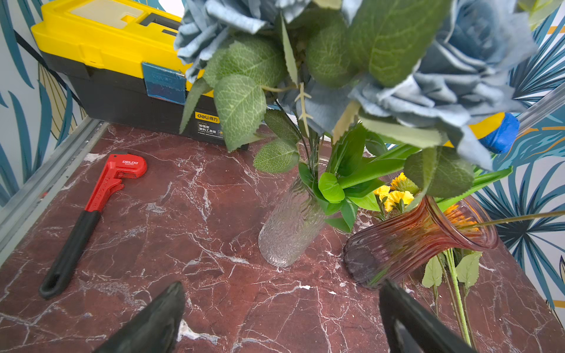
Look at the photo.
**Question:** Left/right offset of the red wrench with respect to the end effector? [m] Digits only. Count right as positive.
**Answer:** -0.28

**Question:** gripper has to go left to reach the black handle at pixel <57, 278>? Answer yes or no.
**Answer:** yes

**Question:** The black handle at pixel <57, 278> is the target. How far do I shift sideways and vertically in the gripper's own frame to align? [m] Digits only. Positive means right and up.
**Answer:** [-0.29, -0.14]

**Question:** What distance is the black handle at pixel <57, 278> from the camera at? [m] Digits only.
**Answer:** 0.25

